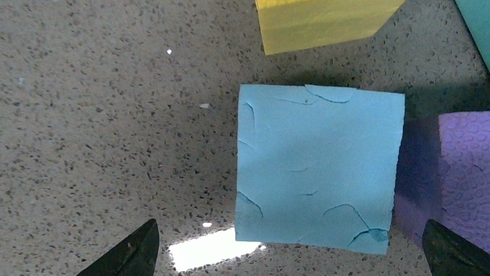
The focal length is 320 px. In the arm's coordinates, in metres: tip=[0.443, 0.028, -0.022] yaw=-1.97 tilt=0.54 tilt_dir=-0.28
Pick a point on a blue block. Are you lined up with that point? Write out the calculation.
Blue block: at (319, 147)
Going straight down, the gripper lands at: (282, 217)
Gap right in the picture ≈ 0.013 m
Gap up in the picture ≈ 0.026 m
Picture right, in the arm's axes = (cos(yaw), sin(yaw)) = (cos(-1.97), sin(-1.97)) = (-0.389, -0.921)
Picture up, in the arm's axes = (-sin(yaw), cos(yaw)) = (0.921, -0.389)
Move = gap right * picture right + gap up * picture up = 0.013 * (-0.389, -0.921) + 0.026 * (0.921, -0.389) = (0.019, -0.022) m
Target = tip + move = (0.443, 0.028) + (0.019, -0.022) = (0.462, 0.006) m
Length of the move = sqrt(0.019^2 + (-0.022)^2) = 0.029 m
Lined up (within 0.02 m)? 0.029 >= 0.02, so no
